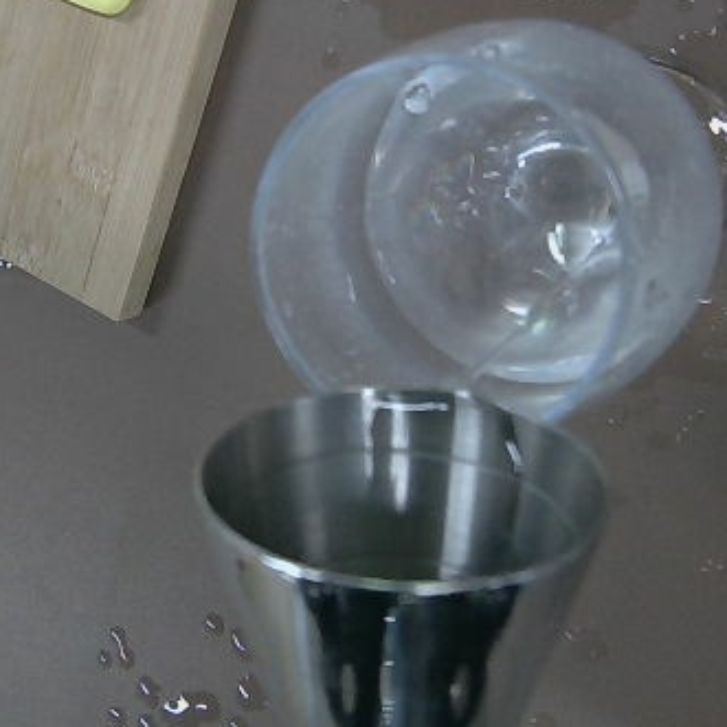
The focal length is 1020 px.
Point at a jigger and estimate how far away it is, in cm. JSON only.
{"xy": [403, 537], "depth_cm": 17.3}
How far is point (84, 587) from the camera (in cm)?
46.6
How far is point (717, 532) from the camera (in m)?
0.34
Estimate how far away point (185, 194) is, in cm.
40.6
